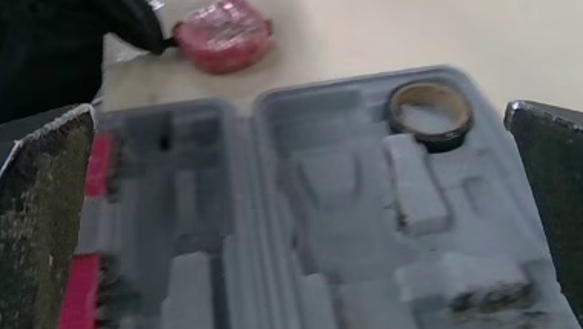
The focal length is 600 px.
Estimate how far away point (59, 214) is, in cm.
8.3
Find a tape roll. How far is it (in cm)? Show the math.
Position in the image: (425, 94)
Opposite edges: (388, 116), (471, 116)
Span in pixels = 471 - 388 = 83 px
Actual span ≈ 4.1 cm
Distance = focal length · actual span / span in pixels = 600 · 4.1 / 83 = 29.6 cm
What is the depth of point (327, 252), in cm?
25.8
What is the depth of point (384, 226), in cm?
26.9
